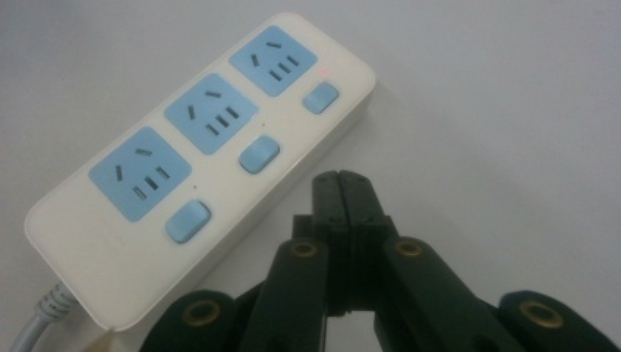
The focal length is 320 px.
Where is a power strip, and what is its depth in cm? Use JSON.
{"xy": [132, 229], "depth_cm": 13.3}
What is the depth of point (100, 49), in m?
0.20
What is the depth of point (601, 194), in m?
0.18
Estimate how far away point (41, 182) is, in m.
0.17
